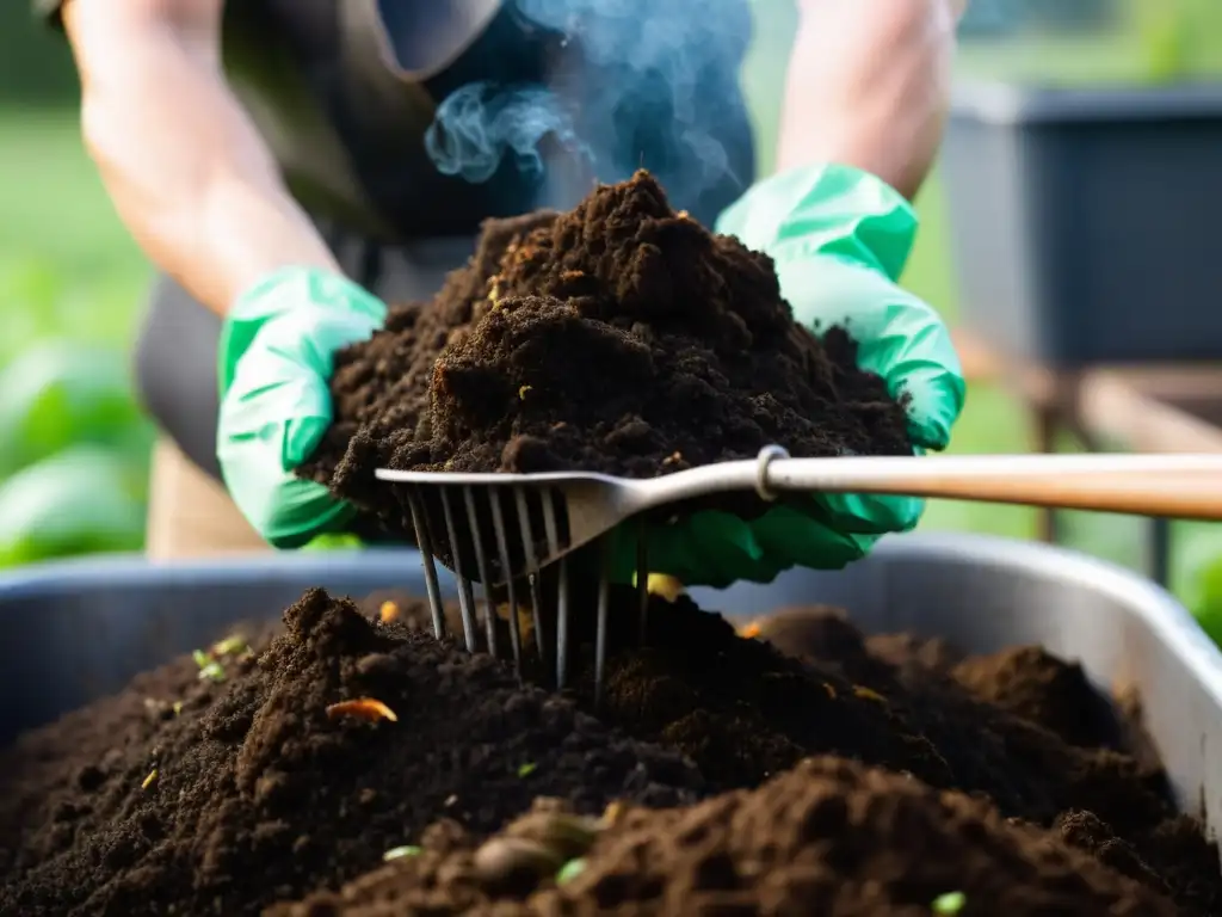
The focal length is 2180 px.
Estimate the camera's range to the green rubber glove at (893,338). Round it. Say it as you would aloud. One hundred twenty-two centimetres
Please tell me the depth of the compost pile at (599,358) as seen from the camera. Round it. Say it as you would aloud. One hundred five centimetres
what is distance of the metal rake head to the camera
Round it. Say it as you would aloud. One hundred four centimetres
